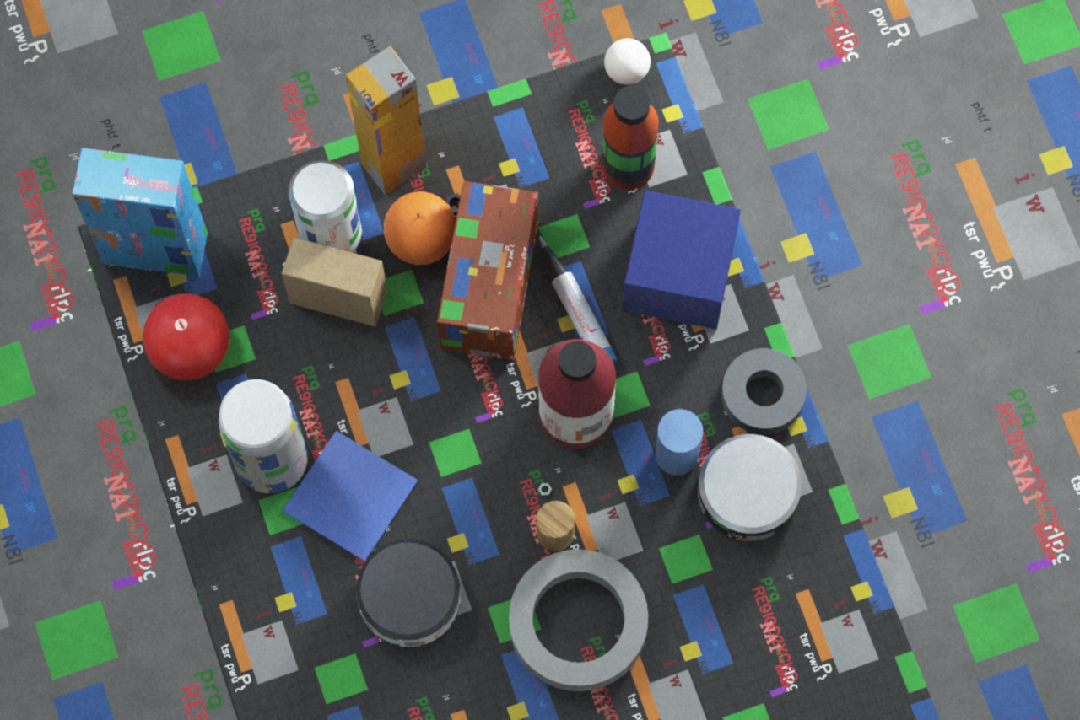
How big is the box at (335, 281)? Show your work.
Actual size ≈ 9.1 cm
Endpoints: (284, 268), (385, 295)
Apparent size = √((385 - 284)² + (295 - 268)²) = 105 px
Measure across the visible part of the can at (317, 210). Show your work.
Actual size ≈ 5.2 cm
Endpoints: (294, 215), (356, 203)
Apparent size = √((356 - 294)² + (215 - 203)²) = 63 px
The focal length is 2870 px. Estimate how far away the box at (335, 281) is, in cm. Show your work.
Distance = focal length × actual size / apparent size = 2870 × 9.1 / 105 = 248.7 cm
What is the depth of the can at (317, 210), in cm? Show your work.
Distance = focal length × actual size / apparent size = 2870 × 5.2 / 63 = 236.9 cm
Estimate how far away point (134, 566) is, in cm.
323.1
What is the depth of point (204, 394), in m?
2.439
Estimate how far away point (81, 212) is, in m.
2.350
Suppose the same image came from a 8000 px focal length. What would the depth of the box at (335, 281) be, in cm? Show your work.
Distance = focal length × actual size / apparent size = 8000 × 9.1 / 105 = 693.3 cm
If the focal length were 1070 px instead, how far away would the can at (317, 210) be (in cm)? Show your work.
Distance = focal length × actual size / apparent size = 1070 × 5.2 / 63 = 88.3 cm
